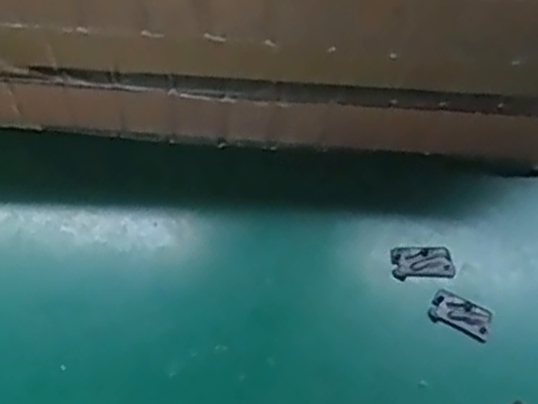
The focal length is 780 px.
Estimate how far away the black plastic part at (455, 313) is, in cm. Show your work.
Opposite edges: (430, 302), (489, 327)
Actual span ~ 3.6 cm
Span in the image = sqrt((489 - 430)**2 + (327 - 302)**2) = 64 px
Depth = focal length * actual span / span in the image = 780 * 3.6 / 64 = 43.9 cm
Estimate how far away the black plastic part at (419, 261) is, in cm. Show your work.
Opposite edges: (391, 263), (452, 260)
Actual span ~ 3.5 cm
Span in the image = sqrt((452 - 391)**2 + (263 - 260)**2) = 61 px
Depth = focal length * actual span / span in the image = 780 * 3.5 / 61 = 44.8 cm
